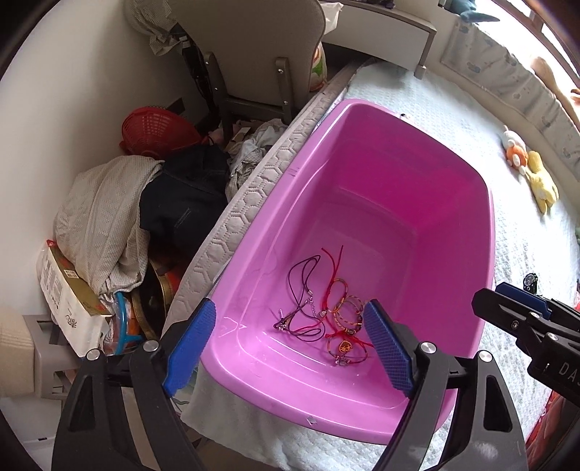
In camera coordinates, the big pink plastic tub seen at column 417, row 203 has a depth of 0.340 meters.
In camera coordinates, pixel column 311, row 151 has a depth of 0.206 meters.
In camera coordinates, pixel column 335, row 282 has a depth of 0.351 meters.
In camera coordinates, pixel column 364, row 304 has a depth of 0.340 meters.
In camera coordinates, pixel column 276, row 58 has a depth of 0.441 meters.
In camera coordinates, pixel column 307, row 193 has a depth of 0.265 meters.
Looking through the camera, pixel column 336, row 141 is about 0.270 meters away.
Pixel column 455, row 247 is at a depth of 0.257 meters.
